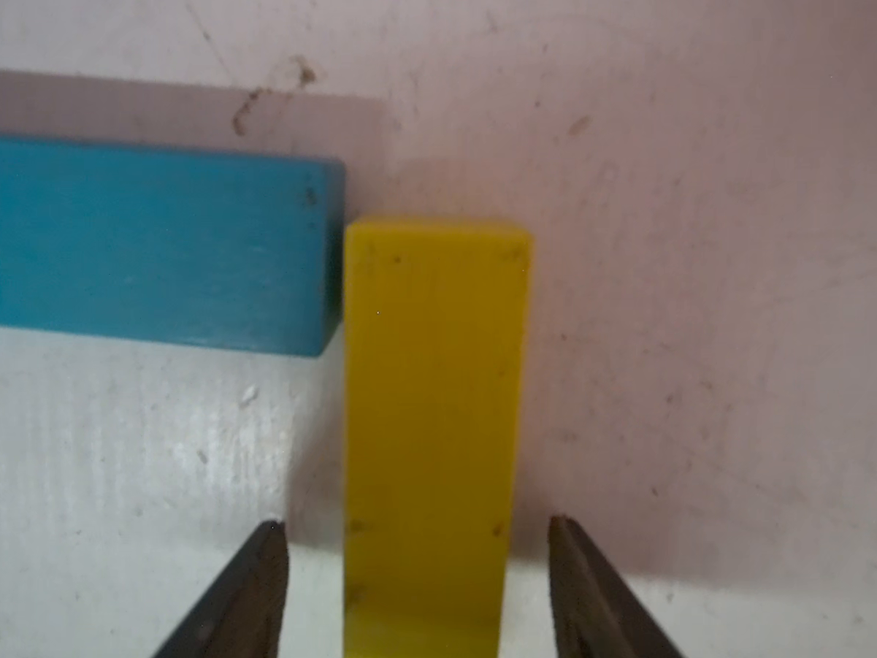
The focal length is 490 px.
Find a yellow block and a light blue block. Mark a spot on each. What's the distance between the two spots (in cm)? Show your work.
Yellow block: pixel (434, 276), depth ≈ 7.5 cm
Light blue block: pixel (102, 239), depth ≈ 7.6 cm
Difference in the image plane ≈ 5.2 cm
Depth difference = 7.6 - 7.5 = 0.1 cm
Straight-line distance = √(difference in the image plane² + depth difference²) = √(5.2² + 0.1²) = 5.2 cm
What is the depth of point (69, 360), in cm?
9.5
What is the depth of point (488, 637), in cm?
8.9
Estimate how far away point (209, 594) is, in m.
0.07
